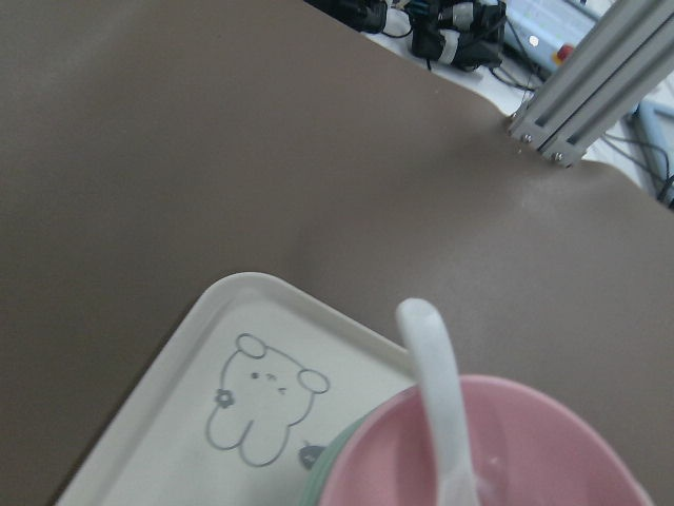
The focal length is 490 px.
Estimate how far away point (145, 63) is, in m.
0.378
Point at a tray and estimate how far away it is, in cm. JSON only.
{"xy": [180, 423], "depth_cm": 26.8}
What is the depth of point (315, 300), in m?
0.322
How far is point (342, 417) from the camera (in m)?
0.291
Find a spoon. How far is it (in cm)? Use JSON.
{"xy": [437, 391], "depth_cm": 19.4}
